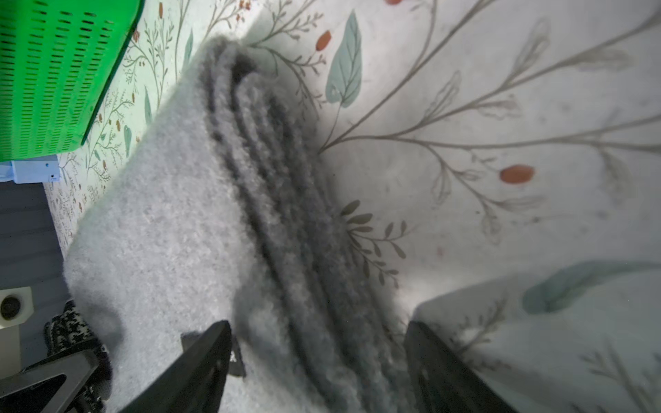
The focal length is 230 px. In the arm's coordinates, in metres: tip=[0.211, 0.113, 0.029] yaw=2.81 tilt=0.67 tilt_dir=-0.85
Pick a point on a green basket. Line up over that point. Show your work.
Green basket: pixel (63, 39)
Where the gripper would land: (323, 335)
Gap right in the picture ≈ -0.221 m
Gap up in the picture ≈ 0.150 m
Picture right, in the arm's axes = (cos(yaw), sin(yaw)) = (cos(2.81), sin(2.81)) = (-0.946, 0.326)
Picture up, in the arm's axes = (-sin(yaw), cos(yaw)) = (-0.326, -0.946)
Move = gap right × picture right + gap up × picture up = -0.221 × (-0.946, 0.326) + 0.150 × (-0.326, -0.946) = (0.160, -0.214) m
New position = tip + move = (0.211, 0.113) + (0.160, -0.214) = (0.371, -0.101) m
Length of the move = √(0.160² + (-0.214)²) = 0.267 m
Lined up to begin with (within 0.02 m)? 0.267 ≥ 0.02, so no
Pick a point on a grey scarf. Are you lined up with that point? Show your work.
Grey scarf: pixel (212, 235)
Where the gripper would land: (323, 335)
Gap right in the picture ≈ -0.043 m
Gap up in the picture ≈ 0.037 m
Picture right, in the arm's axes = (cos(yaw), sin(yaw)) = (cos(2.81), sin(2.81)) = (-0.946, 0.326)
Picture up, in the arm's axes = (-sin(yaw), cos(yaw)) = (-0.326, -0.946)
Move = gap right × picture right + gap up × picture up = -0.043 × (-0.946, 0.326) + 0.037 × (-0.326, -0.946) = (0.029, -0.049) m
New position = tip + move = (0.211, 0.113) + (0.029, -0.049) = (0.240, 0.064) m
Length of the move = √(0.029² + (-0.049)²) = 0.057 m
Lined up (within 0.02 m)? 0.057 ≥ 0.02, so no
